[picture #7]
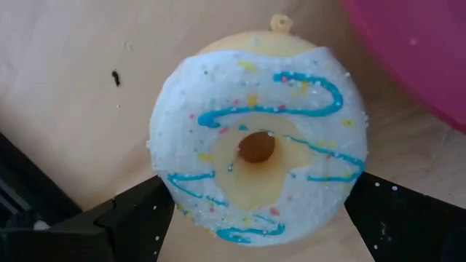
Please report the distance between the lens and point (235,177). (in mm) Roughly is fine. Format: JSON {"value_mm": 87}
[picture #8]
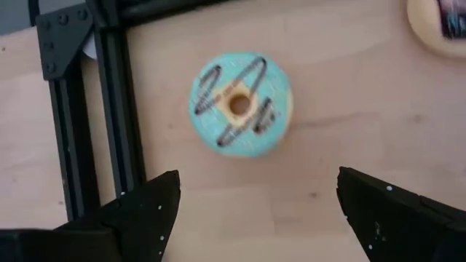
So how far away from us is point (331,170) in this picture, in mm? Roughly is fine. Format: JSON {"value_mm": 191}
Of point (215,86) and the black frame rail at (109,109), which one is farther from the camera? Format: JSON {"value": "black frame rail at (109,109)"}
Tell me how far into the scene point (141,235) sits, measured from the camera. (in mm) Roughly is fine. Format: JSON {"value_mm": 72}
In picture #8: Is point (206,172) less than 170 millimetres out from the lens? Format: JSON {"value": false}
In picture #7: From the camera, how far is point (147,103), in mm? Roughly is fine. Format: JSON {"value_mm": 126}
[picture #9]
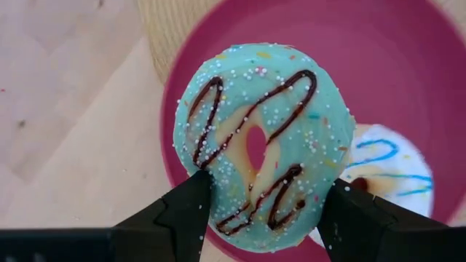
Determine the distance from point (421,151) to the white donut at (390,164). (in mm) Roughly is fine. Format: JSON {"value_mm": 22}
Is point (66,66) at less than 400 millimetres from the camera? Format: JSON {"value": true}
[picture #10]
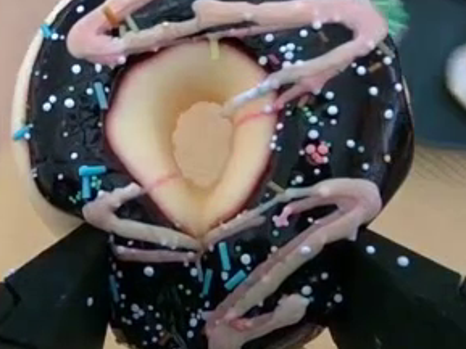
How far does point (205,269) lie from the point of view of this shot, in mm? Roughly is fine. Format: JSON {"value_mm": 89}
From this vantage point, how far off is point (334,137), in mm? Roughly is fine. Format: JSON {"value_mm": 90}
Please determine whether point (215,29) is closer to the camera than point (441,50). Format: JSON {"value": true}
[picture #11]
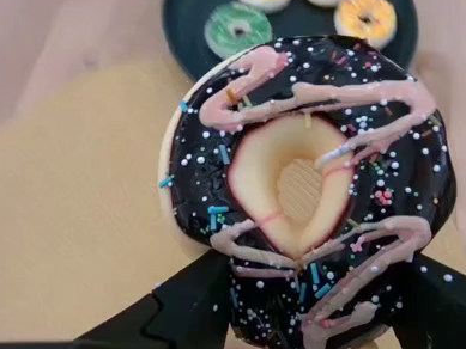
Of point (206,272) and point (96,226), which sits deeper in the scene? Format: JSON {"value": "point (96,226)"}
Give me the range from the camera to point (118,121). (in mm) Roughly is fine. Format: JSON {"value_mm": 295}
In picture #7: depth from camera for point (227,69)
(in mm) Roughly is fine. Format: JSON {"value_mm": 69}
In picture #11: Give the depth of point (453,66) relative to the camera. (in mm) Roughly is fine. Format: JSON {"value_mm": 303}
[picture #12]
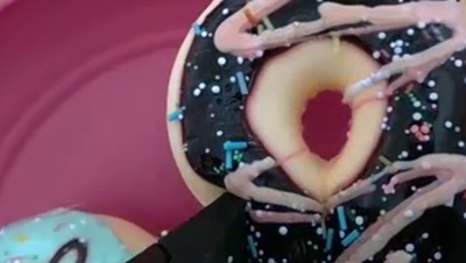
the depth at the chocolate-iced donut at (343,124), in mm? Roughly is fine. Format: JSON {"value_mm": 96}
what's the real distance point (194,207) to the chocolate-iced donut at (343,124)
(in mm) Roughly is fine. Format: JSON {"value_mm": 62}
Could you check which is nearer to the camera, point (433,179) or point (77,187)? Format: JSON {"value": "point (433,179)"}
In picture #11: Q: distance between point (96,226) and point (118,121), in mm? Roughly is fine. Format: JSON {"value_mm": 79}
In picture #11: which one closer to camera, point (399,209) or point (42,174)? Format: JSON {"value": "point (399,209)"}
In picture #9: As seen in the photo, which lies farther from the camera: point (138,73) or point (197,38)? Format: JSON {"value": "point (138,73)"}
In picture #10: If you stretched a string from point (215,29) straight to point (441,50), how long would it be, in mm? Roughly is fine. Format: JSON {"value_mm": 261}
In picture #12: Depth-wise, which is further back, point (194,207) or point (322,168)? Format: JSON {"value": "point (194,207)"}
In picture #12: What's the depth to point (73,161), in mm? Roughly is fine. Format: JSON {"value_mm": 142}
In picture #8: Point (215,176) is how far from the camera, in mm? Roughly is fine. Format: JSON {"value_mm": 211}
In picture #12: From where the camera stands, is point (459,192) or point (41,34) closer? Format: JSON {"value": "point (459,192)"}
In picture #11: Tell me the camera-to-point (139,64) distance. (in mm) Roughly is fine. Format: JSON {"value_mm": 311}
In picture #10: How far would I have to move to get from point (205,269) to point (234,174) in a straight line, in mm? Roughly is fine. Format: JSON {"value_mm": 17}
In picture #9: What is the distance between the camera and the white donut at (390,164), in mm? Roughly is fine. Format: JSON {"value_mm": 161}
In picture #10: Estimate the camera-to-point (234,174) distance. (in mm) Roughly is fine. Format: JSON {"value_mm": 91}
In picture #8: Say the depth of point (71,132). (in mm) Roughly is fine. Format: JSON {"value_mm": 227}
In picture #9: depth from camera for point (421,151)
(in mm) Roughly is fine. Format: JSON {"value_mm": 159}
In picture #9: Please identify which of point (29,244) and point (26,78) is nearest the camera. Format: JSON {"value": "point (29,244)"}
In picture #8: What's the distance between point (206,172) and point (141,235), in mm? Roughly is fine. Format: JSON {"value_mm": 141}
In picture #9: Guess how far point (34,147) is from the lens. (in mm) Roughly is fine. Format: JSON {"value_mm": 184}
